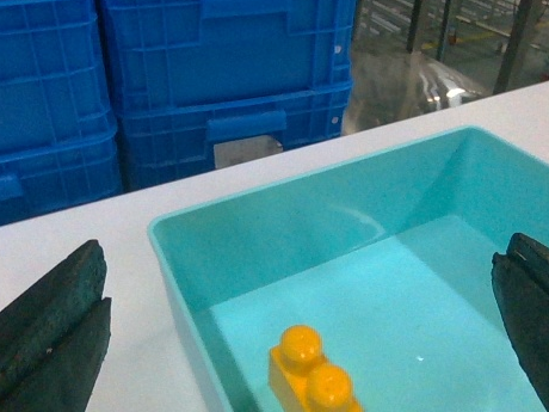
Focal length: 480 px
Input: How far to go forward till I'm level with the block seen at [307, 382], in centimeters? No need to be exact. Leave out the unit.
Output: 9
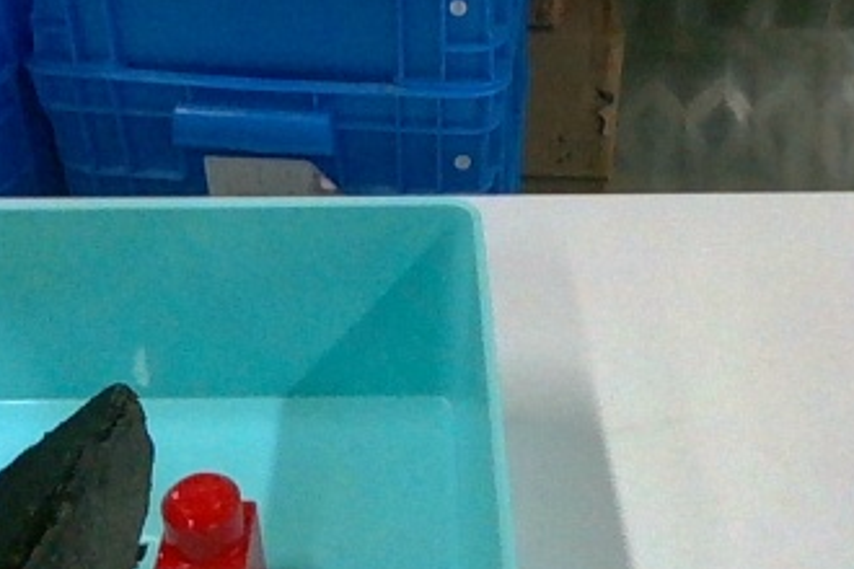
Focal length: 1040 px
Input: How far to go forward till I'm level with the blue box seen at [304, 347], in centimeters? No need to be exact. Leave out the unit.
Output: 28
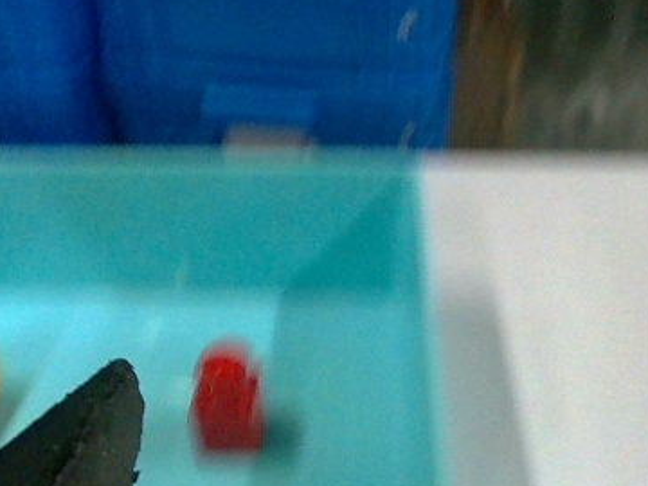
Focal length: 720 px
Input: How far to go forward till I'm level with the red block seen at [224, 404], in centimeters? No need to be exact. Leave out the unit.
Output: 17
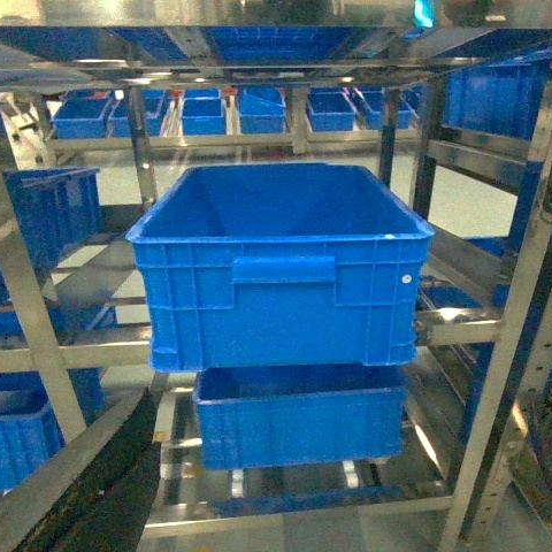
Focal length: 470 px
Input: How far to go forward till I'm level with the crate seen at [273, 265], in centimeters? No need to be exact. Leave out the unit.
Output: 34
